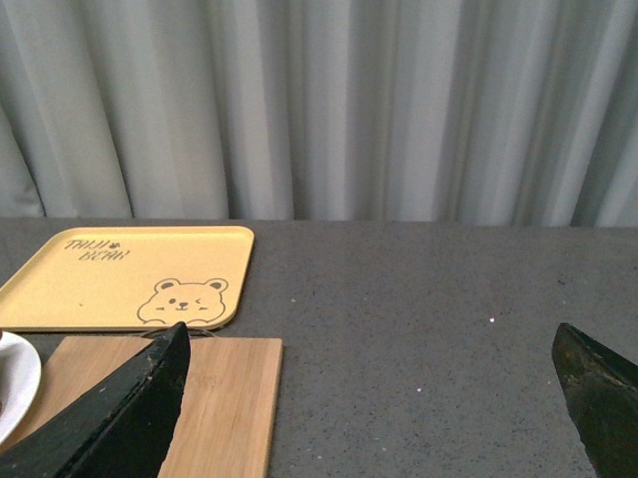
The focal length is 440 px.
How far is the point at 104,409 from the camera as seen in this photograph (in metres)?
0.072

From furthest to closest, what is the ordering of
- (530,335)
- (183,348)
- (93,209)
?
(93,209)
(530,335)
(183,348)

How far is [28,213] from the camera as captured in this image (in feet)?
2.485

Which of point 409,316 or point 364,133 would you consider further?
point 364,133

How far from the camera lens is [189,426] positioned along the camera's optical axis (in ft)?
1.240

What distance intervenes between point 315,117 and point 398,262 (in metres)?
0.259

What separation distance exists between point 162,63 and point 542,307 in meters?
0.592

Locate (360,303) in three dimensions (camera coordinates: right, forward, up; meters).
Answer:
(0.051, 0.548, -0.080)

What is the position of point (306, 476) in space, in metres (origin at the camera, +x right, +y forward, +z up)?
(-0.010, 0.357, -0.192)

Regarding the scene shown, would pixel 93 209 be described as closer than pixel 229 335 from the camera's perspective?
No

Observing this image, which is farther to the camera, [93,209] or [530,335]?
[93,209]

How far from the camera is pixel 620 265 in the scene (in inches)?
24.17

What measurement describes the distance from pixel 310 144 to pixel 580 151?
41.7cm

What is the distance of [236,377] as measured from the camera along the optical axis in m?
0.422

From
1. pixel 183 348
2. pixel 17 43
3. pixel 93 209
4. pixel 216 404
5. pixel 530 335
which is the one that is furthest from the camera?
pixel 93 209

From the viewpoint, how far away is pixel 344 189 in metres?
0.719

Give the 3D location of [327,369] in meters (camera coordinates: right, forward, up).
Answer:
(0.009, 0.454, -0.134)

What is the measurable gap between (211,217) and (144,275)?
0.585 ft

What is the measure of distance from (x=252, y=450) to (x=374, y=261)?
1.107 ft

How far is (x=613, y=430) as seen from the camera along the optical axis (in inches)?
3.19

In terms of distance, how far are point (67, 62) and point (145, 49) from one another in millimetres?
112

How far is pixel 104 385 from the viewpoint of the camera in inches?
3.06

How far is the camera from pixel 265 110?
657 mm
